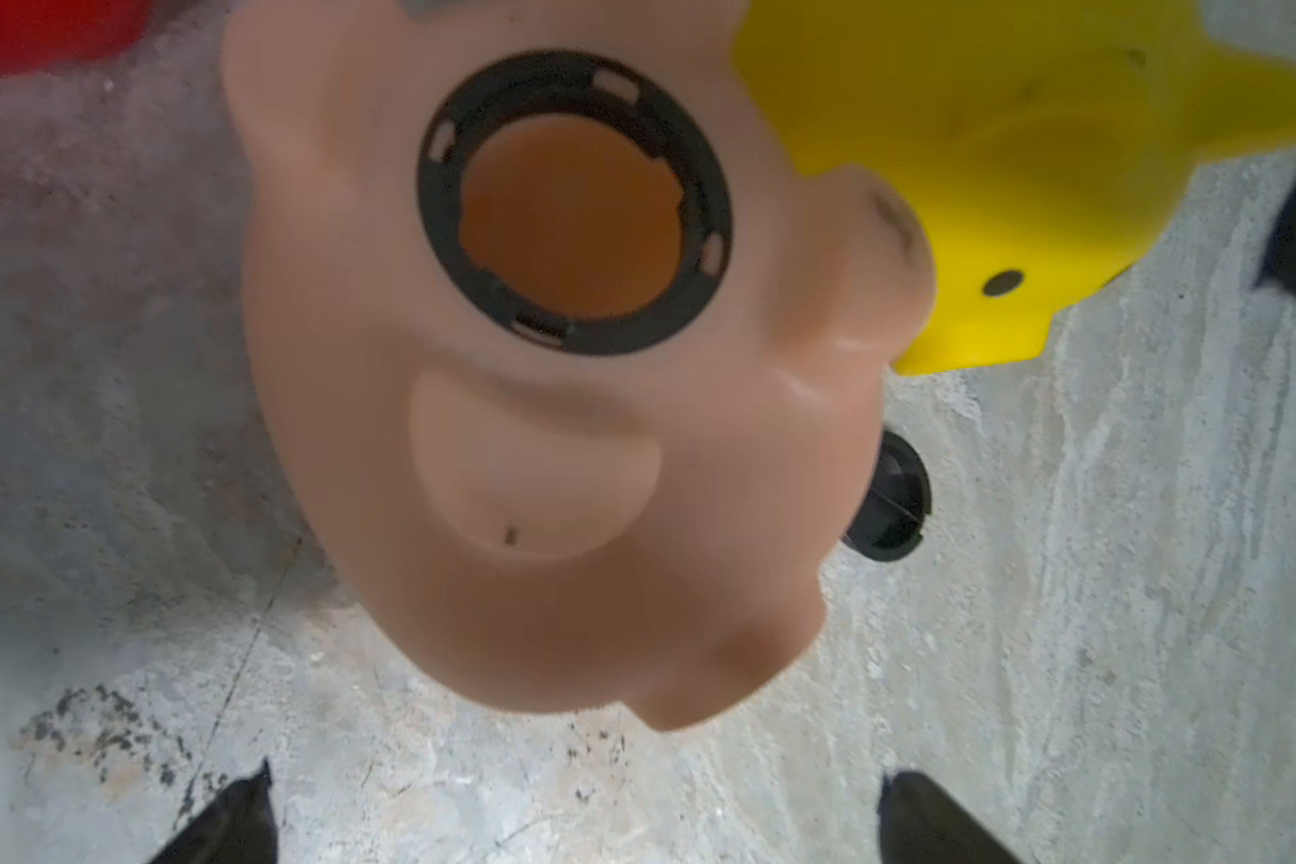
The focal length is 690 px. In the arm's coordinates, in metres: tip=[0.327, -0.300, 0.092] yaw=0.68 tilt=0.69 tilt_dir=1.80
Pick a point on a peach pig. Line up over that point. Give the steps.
Peach pig: at (565, 462)
Spot straight below the gripper: (463, 668)
Error right in the picture: about -0.004 m
Error up in the picture: about 0.042 m
Picture right, in the arm's axes = (cos(yaw), sin(yaw)) = (cos(0.68), sin(0.68)) = (0.778, 0.629)
Picture up, in the arm's axes = (-sin(yaw), cos(yaw)) = (-0.629, 0.778)
Move = error right * picture right + error up * picture up = -0.004 * (0.778, 0.629) + 0.042 * (-0.629, 0.778) = (-0.030, 0.030) m
New position = tip + move = (0.327, -0.300) + (-0.030, 0.030) = (0.297, -0.270) m
Length of the move = sqrt((-0.030)^2 + 0.030^2) = 0.042 m
Lined up before the move (within 0.02 m)? 0.042 >= 0.02, so no
